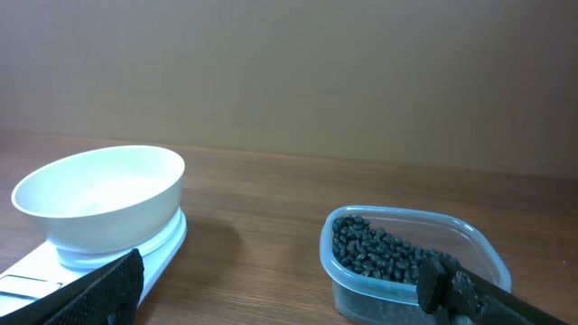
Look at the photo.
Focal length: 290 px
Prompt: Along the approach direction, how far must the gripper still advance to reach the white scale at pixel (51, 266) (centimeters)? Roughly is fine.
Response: 16 centimetres

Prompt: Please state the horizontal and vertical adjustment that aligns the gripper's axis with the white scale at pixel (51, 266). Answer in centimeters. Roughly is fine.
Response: Left 25 centimetres, down 16 centimetres

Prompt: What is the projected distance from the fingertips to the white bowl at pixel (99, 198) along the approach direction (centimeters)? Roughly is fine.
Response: 25 centimetres

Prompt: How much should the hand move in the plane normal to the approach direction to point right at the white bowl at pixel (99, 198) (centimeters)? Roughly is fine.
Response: Left 25 centimetres, down 13 centimetres

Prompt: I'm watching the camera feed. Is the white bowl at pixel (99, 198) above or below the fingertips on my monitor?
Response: Above

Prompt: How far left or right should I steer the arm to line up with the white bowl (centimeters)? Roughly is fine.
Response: Left 25 centimetres

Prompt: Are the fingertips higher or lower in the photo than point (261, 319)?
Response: Higher

